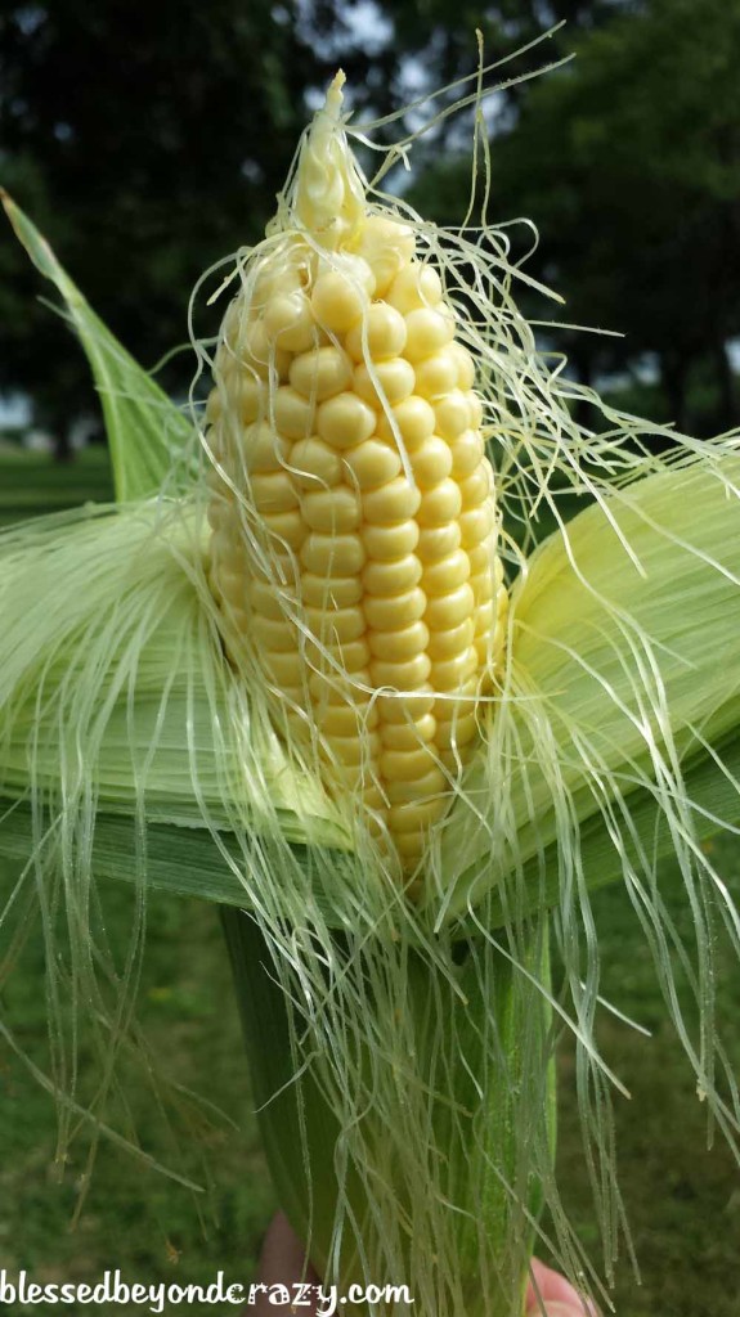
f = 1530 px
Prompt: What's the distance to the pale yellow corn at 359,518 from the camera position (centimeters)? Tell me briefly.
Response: In camera coordinates, the pale yellow corn at 359,518 has a depth of 24.9 cm.

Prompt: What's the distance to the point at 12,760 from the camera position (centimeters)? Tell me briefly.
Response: In camera coordinates, the point at 12,760 has a depth of 27.5 cm.

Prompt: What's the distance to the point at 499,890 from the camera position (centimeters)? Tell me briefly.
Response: In camera coordinates, the point at 499,890 has a depth of 25.4 cm.

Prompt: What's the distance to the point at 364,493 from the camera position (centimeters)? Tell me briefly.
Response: In camera coordinates, the point at 364,493 has a depth of 24.8 cm.

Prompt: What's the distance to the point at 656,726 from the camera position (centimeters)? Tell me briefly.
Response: In camera coordinates, the point at 656,726 has a depth of 25.4 cm.

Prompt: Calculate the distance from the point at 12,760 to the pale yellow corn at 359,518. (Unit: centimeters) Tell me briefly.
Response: Between the point at 12,760 and the pale yellow corn at 359,518, the distance is 7.9 cm.

